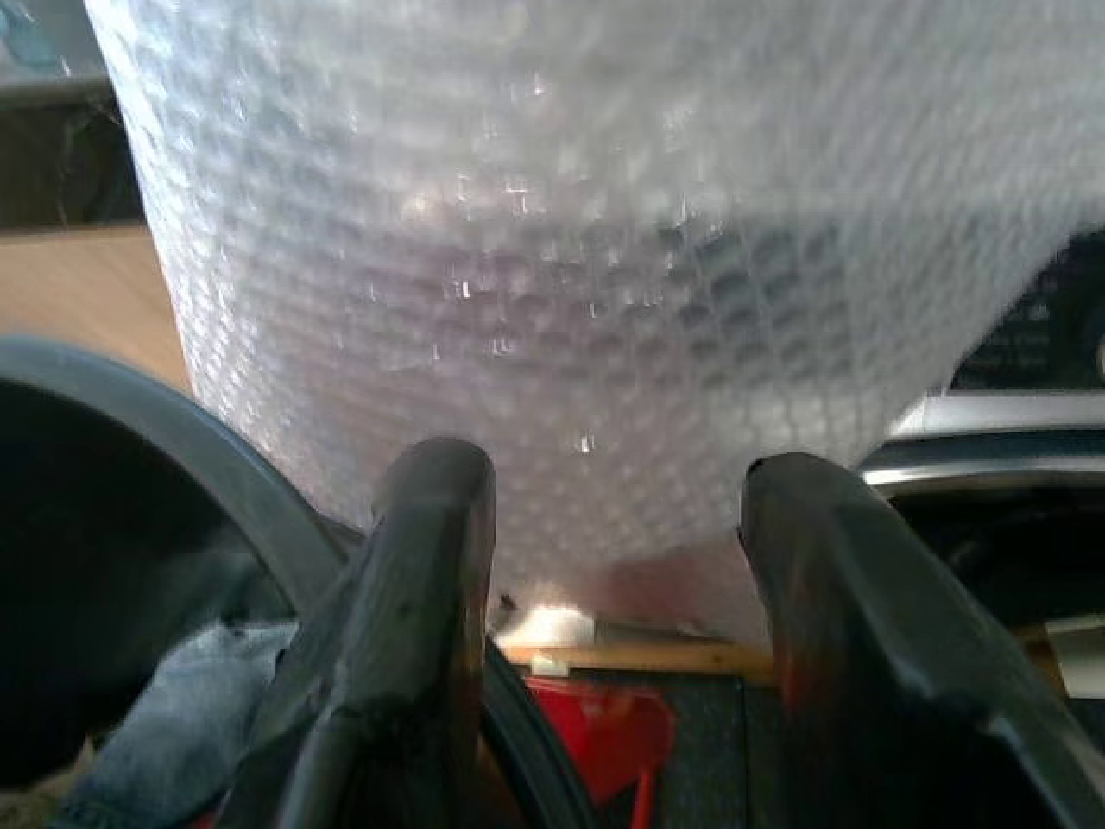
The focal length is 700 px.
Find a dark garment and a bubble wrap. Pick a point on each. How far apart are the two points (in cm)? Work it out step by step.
Dark garment: pixel (166, 764), depth ≈ 25.3 cm
Bubble wrap: pixel (639, 246), depth ≈ 12.1 cm
Gap in the image plane ≈ 22.2 cm
Depth gap = 25.3 - 12.1 = 13.2 cm
Straight-line distance = √(gap in the image plane² + depth gap²) = √(22.2² + 13.2²) = 25.8 cm
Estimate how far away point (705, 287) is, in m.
0.131
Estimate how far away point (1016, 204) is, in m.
0.153
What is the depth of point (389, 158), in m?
0.109
